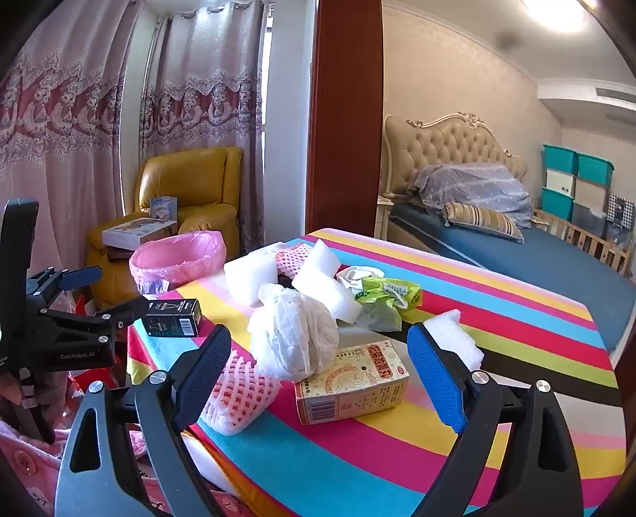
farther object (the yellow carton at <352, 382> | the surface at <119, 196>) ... The surface at <119, 196>.
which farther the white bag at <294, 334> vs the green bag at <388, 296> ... The green bag.
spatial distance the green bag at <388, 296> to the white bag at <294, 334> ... 0.162 meters.
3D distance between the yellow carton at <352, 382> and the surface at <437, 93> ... 2.643 meters.
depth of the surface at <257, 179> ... 1.776 meters.
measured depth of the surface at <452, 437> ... 0.165 meters.
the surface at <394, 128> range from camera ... 1.803 meters.
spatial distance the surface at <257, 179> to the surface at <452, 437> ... 1.903 meters.
